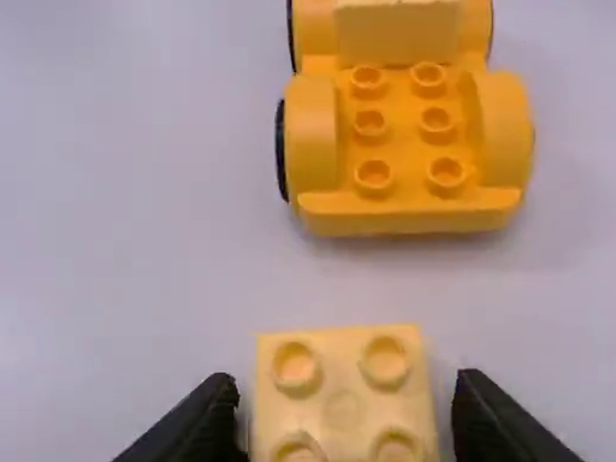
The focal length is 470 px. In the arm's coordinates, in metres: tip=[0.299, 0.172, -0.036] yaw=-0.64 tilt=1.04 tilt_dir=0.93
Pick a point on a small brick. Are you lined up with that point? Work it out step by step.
Small brick: at (344, 425)
Spot straight below the gripper: (349, 398)
Offset right in the picture ≈ -0.001 m
Offset up in the picture ≈ -0.007 m
Picture right, in the arm's axes = (cos(yaw), sin(yaw)) = (cos(-0.64), sin(-0.64)) = (0.802, -0.597)
Picture up, in the arm's axes = (-sin(yaw), cos(yaw)) = (0.597, 0.802)
Move = offset right × picture right + offset up × picture up = -0.001 × (0.802, -0.597) + (-0.007) × (0.597, 0.802) = (-0.005, -0.005) m
Goal = tip + move = (0.299, 0.172) + (-0.005, -0.005) = (0.294, 0.167) m
Distance to move = √((-0.005)² + (-0.005)²) = 0.007 m
Lined up (within 0.02 m)? 0.007 < 0.02, so yes
